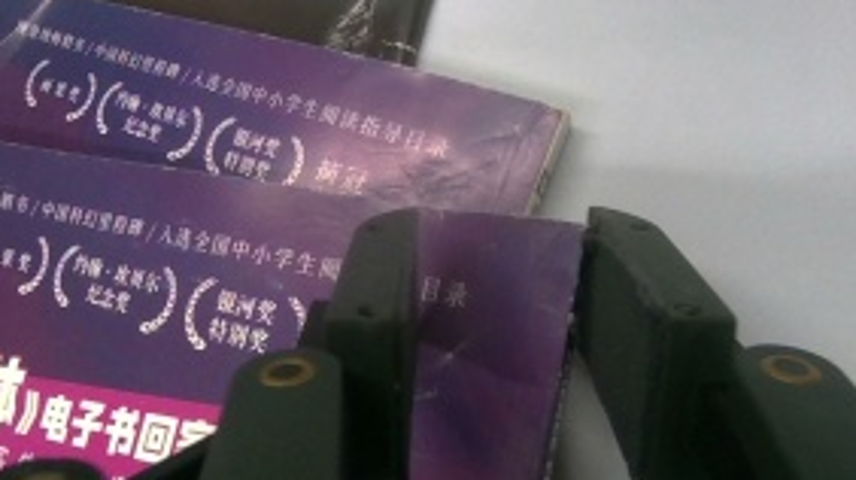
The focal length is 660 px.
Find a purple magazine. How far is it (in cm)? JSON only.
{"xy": [86, 74], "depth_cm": 17.5}
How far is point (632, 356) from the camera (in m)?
0.077
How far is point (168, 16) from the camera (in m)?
0.167
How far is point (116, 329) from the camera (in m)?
0.141
